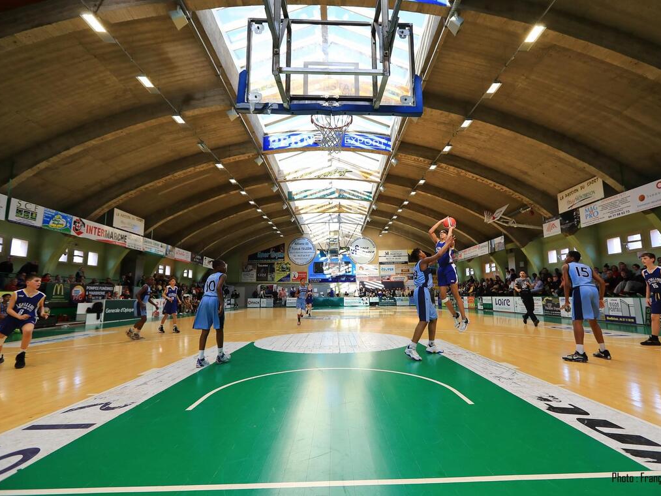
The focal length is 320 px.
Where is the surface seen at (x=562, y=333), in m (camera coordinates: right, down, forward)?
(6.32, 2.33, 8.42)

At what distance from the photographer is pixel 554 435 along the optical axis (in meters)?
2.37

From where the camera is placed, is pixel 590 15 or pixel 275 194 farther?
pixel 275 194

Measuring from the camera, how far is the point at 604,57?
24.1 feet

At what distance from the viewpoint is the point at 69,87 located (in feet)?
31.1

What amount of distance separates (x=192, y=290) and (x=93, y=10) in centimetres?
2043

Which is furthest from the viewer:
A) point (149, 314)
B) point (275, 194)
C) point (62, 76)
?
point (275, 194)

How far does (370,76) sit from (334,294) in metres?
27.0

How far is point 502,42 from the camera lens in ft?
27.2

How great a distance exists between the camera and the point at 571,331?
8.99m

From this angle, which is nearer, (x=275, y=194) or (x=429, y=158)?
(x=429, y=158)

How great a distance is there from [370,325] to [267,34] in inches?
356

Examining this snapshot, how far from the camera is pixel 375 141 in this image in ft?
47.8

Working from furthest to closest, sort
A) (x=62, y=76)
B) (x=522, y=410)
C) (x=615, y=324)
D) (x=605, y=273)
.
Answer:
(x=605, y=273), (x=615, y=324), (x=62, y=76), (x=522, y=410)

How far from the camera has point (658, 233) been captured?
1282cm

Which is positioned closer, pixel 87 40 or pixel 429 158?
pixel 87 40

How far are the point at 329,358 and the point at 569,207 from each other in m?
13.9

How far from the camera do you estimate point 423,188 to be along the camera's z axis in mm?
19264

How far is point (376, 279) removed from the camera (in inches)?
1251

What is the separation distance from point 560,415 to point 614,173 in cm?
1270

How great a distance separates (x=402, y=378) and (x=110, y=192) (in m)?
16.1

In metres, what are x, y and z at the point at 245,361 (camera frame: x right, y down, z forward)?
(-1.42, 1.90, 5.46)

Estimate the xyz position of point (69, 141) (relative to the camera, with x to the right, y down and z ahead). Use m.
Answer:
(-8.75, -3.60, 11.23)
